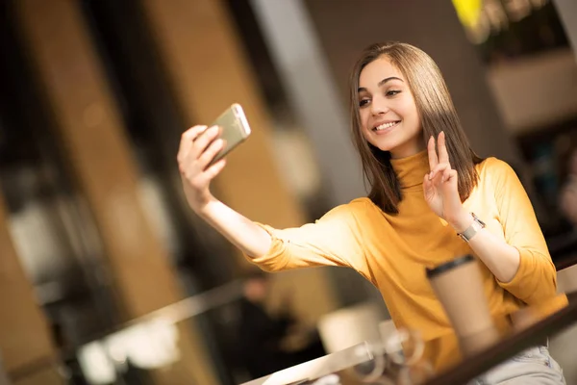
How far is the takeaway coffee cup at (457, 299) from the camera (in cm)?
225.7
